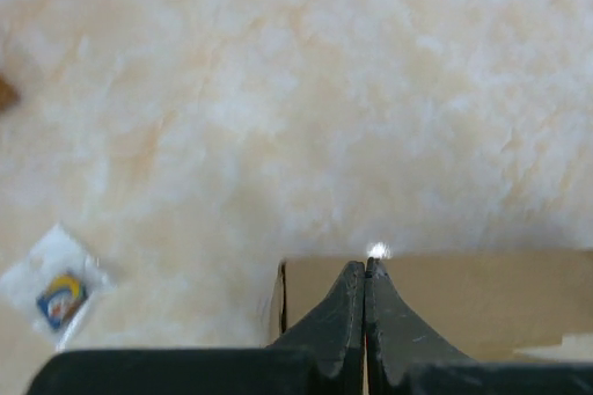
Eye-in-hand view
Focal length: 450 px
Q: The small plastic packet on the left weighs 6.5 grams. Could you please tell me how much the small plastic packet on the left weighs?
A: 6.5 grams
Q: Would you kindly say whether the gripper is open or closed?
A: The gripper is closed, with its tips together.
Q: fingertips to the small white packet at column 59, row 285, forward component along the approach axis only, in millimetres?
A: approximately 58 mm
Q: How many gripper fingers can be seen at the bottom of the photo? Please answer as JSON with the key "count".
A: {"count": 2}
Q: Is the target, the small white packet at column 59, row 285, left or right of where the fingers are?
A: left
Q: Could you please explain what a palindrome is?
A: A palindrome is a word or phrase that reads the same forwards and backwards, such as "level".
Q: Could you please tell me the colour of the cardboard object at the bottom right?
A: Light brown
